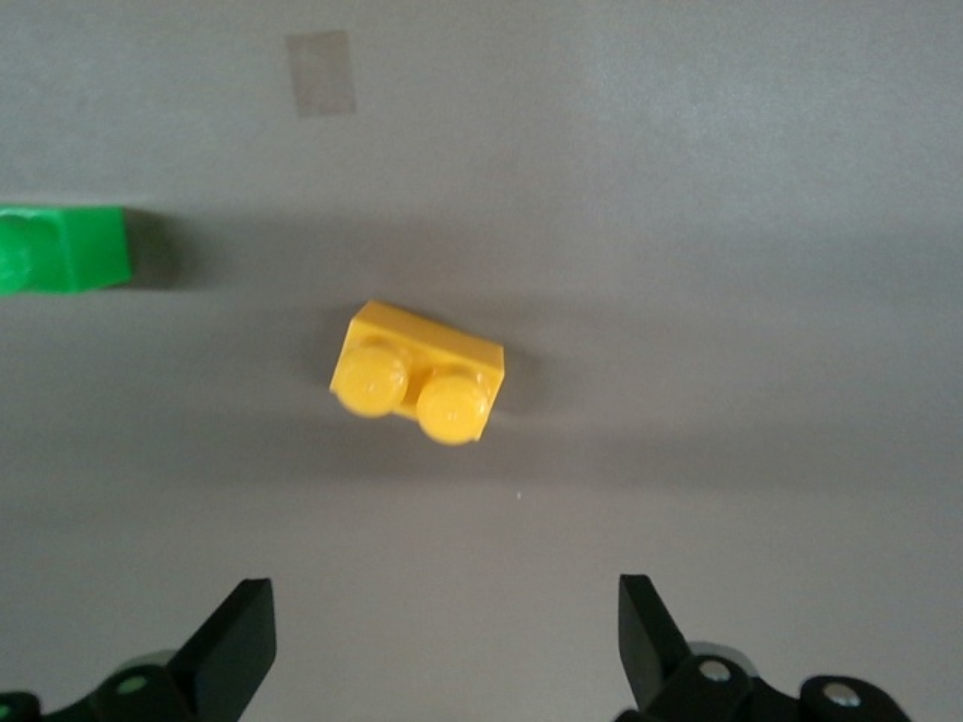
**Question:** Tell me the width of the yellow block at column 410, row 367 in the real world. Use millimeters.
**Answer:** The yellow block at column 410, row 367 is approximately 59 mm in width.

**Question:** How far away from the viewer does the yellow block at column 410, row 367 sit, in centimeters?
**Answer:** The distance between the lens and the yellow block at column 410, row 367 is 22.1 cm.

